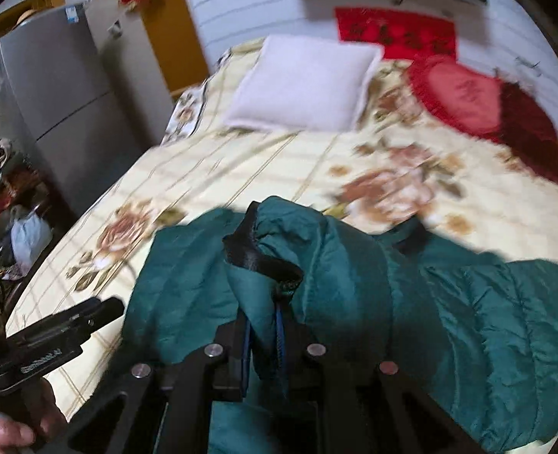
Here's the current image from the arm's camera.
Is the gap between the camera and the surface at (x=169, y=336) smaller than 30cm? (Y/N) Y
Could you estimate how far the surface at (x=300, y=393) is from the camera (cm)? 6.0cm
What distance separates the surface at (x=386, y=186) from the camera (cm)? 35.8cm
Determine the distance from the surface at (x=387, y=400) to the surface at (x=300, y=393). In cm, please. 2.7cm
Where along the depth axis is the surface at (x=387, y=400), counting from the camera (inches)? 1.9in
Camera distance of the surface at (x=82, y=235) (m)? 0.440m
